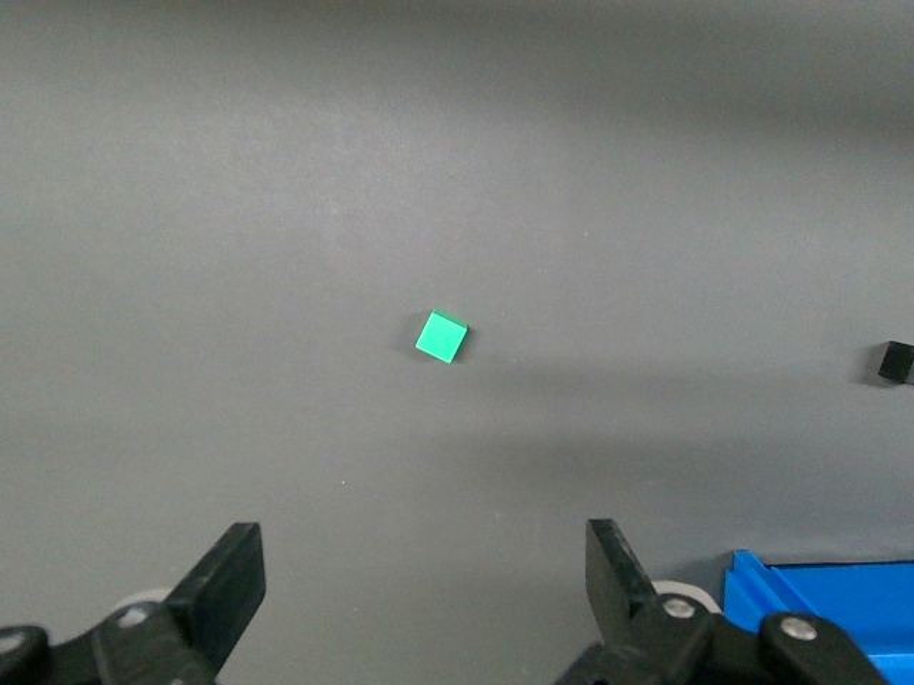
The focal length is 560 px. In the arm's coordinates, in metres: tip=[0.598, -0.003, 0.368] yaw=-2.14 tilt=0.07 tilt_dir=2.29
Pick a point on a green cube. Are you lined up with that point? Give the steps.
Green cube: pixel (442, 337)
Spot straight below the gripper: (458, 354)
Error right in the picture ≈ -0.013 m
Error up in the picture ≈ 0.021 m
Picture right, in the arm's axes = (cos(yaw), sin(yaw)) = (cos(-2.14), sin(-2.14)) = (-0.539, -0.842)
Picture up, in the arm's axes = (-sin(yaw), cos(yaw)) = (0.842, -0.539)
Move = error right * picture right + error up * picture up = -0.013 * (-0.539, -0.842) + 0.021 * (0.842, -0.539) = (0.025, 0.000) m
Goal = tip + move = (0.598, -0.003) + (0.025, 0.000) = (0.623, -0.003) m
Distance to move = sqrt(0.025^2 + 0.000^2) = 0.025 m
Lined up (within 0.02 m)? 0.025 >= 0.02, so no
